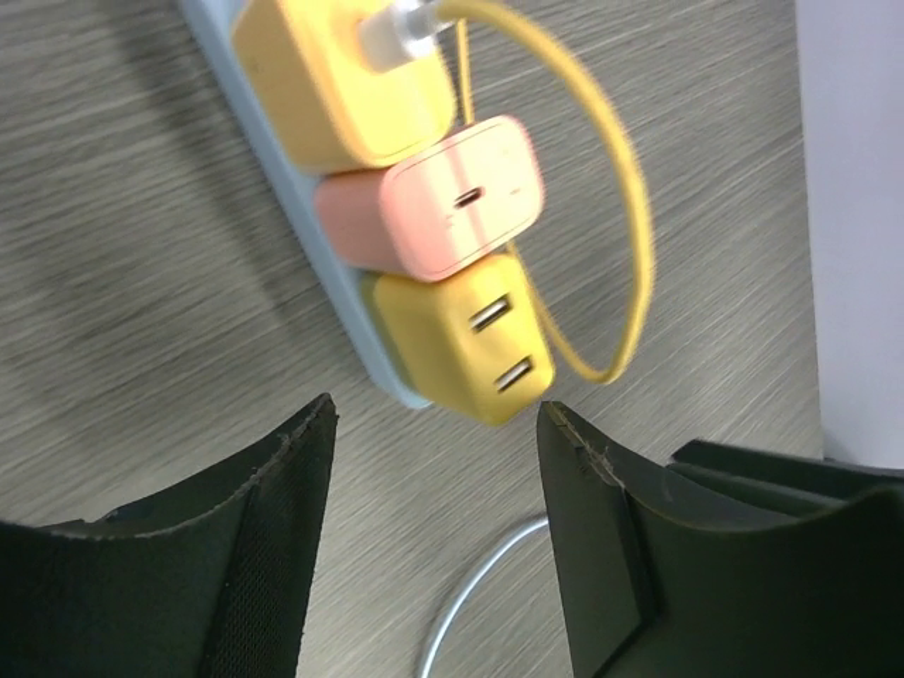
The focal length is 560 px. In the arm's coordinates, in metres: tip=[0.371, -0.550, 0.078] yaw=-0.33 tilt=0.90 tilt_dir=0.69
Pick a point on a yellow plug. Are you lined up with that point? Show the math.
Yellow plug: at (462, 332)
Spot straight below the gripper: (441, 410)
Offset right in the image ≈ -0.005 m, after correcting for the viewing angle (in raw pixels, the point is right of the landing spot)
Offset up in the image ≈ 0.024 m
Image right, in the arm's axes = (cos(yaw), sin(yaw)) = (cos(-0.33), sin(-0.33)) = (0.946, -0.324)
Image up, in the arm's axes = (-sin(yaw), cos(yaw)) = (0.324, 0.946)
Move = offset right * image right + offset up * image up = -0.005 * (0.946, -0.324) + 0.024 * (0.324, 0.946) = (0.003, 0.024) m
New position = tip + move = (0.371, -0.550) + (0.003, 0.024) = (0.374, -0.526) m
Length of the move = sqrt(0.003^2 + 0.024^2) = 0.024 m
Lined up (within 0.02 m)? 0.024 >= 0.02, so no
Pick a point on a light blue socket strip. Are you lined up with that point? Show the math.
Light blue socket strip: at (372, 349)
Spot straight below the gripper: (441, 410)
Offset right in the image ≈ -0.003 m
Offset up in the image ≈ 0.013 m
Image right, in the arm's axes = (cos(yaw), sin(yaw)) = (cos(-0.33), sin(-0.33)) = (0.946, -0.324)
Image up, in the arm's axes = (-sin(yaw), cos(yaw)) = (0.324, 0.946)
Move = offset right * image right + offset up * image up = -0.003 * (0.946, -0.324) + 0.013 * (0.324, 0.946) = (0.001, 0.013) m
New position = tip + move = (0.371, -0.550) + (0.001, 0.013) = (0.372, -0.537) m
Length of the move = sqrt(0.001^2 + 0.013^2) = 0.013 m
Lined up (within 0.02 m)? 0.013 < 0.02, so yes
